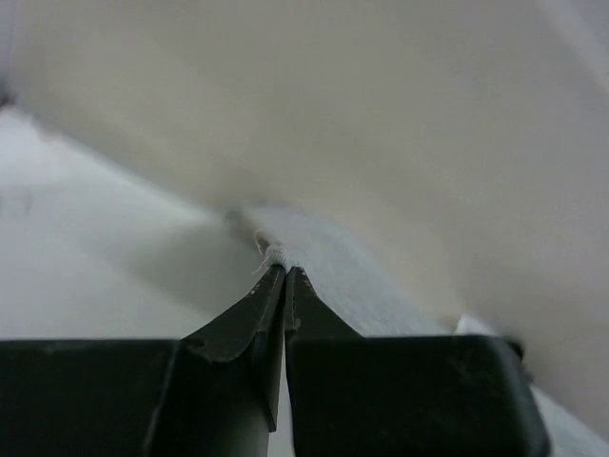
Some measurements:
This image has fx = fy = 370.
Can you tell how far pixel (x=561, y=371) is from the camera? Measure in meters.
0.827 m
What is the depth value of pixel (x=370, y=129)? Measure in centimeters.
52.3 cm
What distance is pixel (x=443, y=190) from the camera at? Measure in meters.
0.582 m
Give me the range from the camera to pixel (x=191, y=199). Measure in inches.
25.6 in
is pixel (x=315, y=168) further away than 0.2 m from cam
Yes
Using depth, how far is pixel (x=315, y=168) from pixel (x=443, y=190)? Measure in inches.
8.1 in
